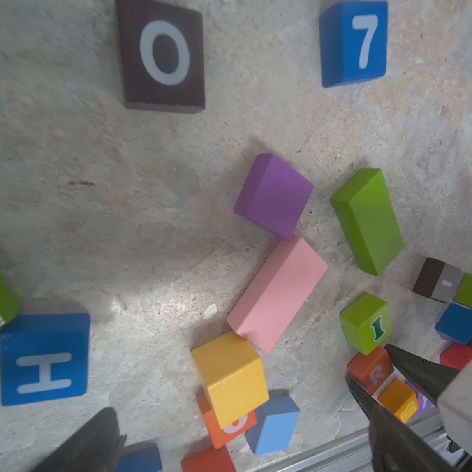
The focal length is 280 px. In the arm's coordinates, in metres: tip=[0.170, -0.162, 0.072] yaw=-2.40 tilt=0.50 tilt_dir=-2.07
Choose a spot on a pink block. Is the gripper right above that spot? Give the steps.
Pink block: at (277, 292)
Going straight down, the gripper lands at: (193, 327)
Error right in the image ≈ 0.043 m
Error up in the image ≈ 0.016 m
Image right, in the arm's axes = (cos(yaw), sin(yaw)) = (cos(-2.40), sin(-2.40)) = (-0.737, -0.675)
Image up, in the arm's axes = (-sin(yaw), cos(yaw)) = (0.675, -0.737)
Move = error right · image right + error up · image up = 0.043 · (-0.737, -0.675) + 0.016 · (0.675, -0.737) = (-0.021, -0.041) m
Goal = tip + move = (0.170, -0.162) + (-0.021, -0.041) = (0.149, -0.203) m
Length of the move = √((-0.021)² + (-0.041)²) = 0.046 m
Lined up (within 0.02 m)? 0.046 ≥ 0.02, so no
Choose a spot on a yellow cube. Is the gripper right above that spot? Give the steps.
Yellow cube: at (228, 362)
Going straight down, the gripper lands at: (193, 327)
Error right in the image ≈ 0.011 m
Error up in the image ≈ -0.010 m
Image right, in the arm's axes = (cos(yaw), sin(yaw)) = (cos(-2.40), sin(-2.40)) = (-0.737, -0.675)
Image up, in the arm's axes = (-sin(yaw), cos(yaw)) = (0.675, -0.737)
Move = error right · image right + error up · image up = 0.011 · (-0.737, -0.675) + (-0.010) · (0.675, -0.737) = (-0.015, 0.000) m
Goal = tip + move = (0.170, -0.162) + (-0.015, 0.000) = (0.155, -0.162) m
Length of the move = √((-0.015)² + 0.000²) = 0.015 m
Lined up (within 0.02 m)? 0.015 < 0.02, so yes
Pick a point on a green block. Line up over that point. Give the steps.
Green block: at (360, 201)
Going straight down, the gripper lands at: (193, 327)
Error right in the image ≈ 0.096 m
Error up in the image ≈ 0.059 m
Image right, in the arm's axes = (cos(yaw), sin(yaw)) = (cos(-2.40), sin(-2.40)) = (-0.737, -0.675)
Image up, in the arm's axes = (-sin(yaw), cos(yaw)) = (0.675, -0.737)
Move = error right · image right + error up · image up = 0.096 · (-0.737, -0.675) + 0.059 · (0.675, -0.737) = (-0.031, -0.108) m
Goal = tip + move = (0.170, -0.162) + (-0.031, -0.108) = (0.139, -0.270) m
Length of the move = √((-0.031)² + (-0.108)²) = 0.112 m
Lined up to begin with (within 0.02 m)? 0.112 ≥ 0.02, so no
